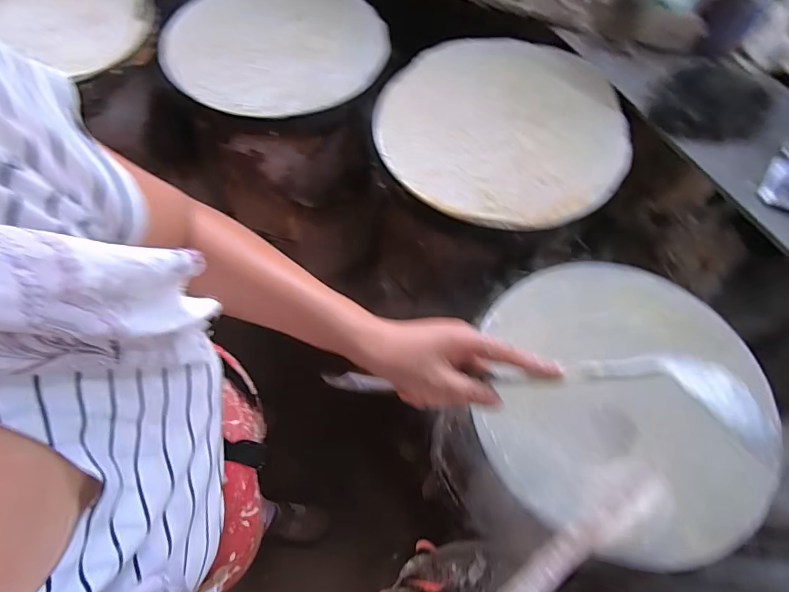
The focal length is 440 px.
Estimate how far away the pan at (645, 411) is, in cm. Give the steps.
Edge pixels: (472, 417), (779, 417)
True size ≈ 35.8 cm
Size in pixels = 779 - 472 = 307 px
Distance = focal length × true size / size in pixels = 440 × 35.8 / 307 = 51.3 cm
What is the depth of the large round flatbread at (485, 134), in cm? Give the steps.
Edge pixels: (372, 138), (630, 138)
True size ≈ 38.5 cm
Size in pixels = 630 - 372 = 258 px
Distance = focal length × true size / size in pixels = 440 × 38.5 / 258 = 65.7 cm
